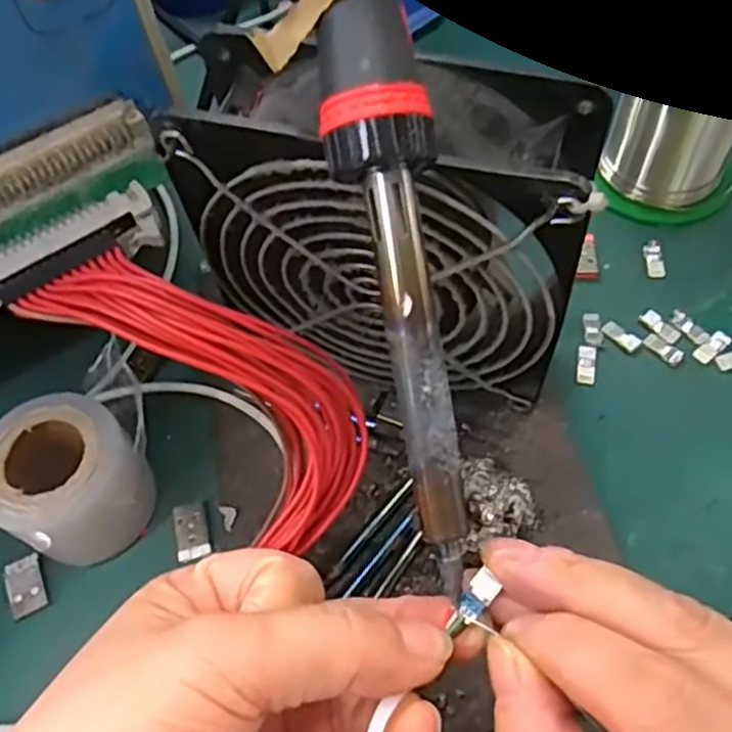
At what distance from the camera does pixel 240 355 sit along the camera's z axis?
0.187 meters

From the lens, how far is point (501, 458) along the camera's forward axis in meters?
0.263

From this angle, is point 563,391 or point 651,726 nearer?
point 651,726

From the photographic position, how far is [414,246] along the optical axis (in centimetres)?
16.2

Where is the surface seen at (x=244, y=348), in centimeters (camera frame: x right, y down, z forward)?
(-3.1, -0.5, 18.7)

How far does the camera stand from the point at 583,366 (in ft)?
0.925

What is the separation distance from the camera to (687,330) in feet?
0.941

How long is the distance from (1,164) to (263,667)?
168 mm

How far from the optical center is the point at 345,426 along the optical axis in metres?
0.200

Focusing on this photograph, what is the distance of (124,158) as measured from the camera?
225 mm

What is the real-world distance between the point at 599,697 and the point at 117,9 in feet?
0.719

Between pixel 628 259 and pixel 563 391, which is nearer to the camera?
pixel 563 391

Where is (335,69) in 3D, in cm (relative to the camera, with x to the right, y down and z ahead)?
(-0.6, -6.4, 15.5)

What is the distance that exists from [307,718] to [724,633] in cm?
10.0

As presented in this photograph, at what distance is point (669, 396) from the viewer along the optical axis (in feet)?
0.904

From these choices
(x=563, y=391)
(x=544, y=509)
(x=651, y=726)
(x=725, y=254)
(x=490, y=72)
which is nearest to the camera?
(x=651, y=726)

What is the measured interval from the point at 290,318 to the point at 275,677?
0.139 metres

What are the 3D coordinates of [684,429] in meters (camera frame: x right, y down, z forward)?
(0.118, 0.024, 0.268)

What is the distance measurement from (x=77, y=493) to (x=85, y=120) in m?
0.117

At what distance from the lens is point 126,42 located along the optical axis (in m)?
0.220

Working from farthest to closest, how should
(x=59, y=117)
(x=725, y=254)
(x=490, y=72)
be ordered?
(x=725, y=254) → (x=59, y=117) → (x=490, y=72)

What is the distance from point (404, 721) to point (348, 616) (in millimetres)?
26

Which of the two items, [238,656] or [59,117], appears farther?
[59,117]
